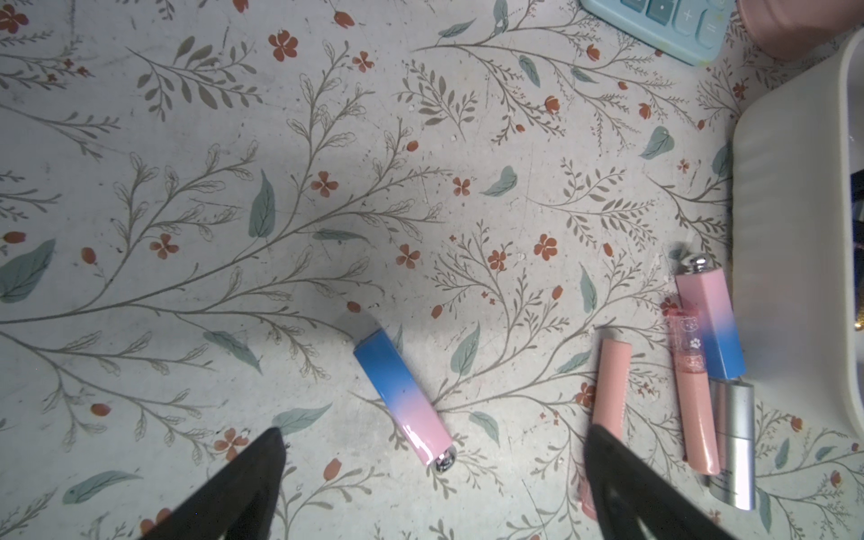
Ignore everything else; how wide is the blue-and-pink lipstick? 1.9 cm
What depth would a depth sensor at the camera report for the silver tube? 20.4 cm
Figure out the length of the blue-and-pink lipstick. 8.1 cm
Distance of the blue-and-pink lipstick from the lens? 15.7 cm
